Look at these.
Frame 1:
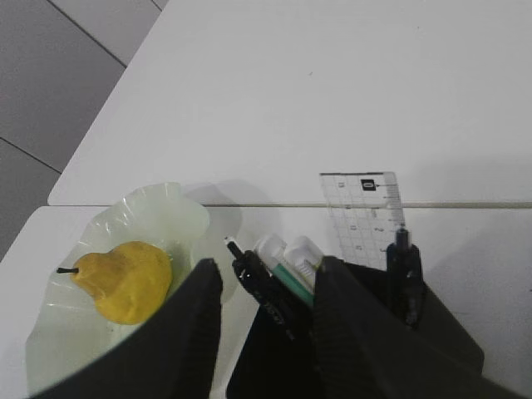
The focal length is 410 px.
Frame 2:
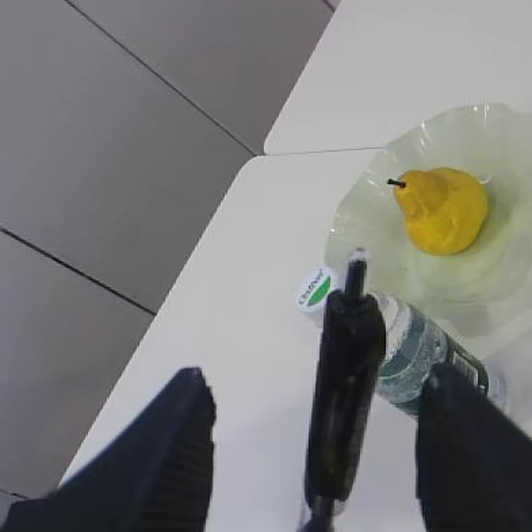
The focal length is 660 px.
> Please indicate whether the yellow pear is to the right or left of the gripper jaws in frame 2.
Right.
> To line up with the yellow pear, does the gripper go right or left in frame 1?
Left.
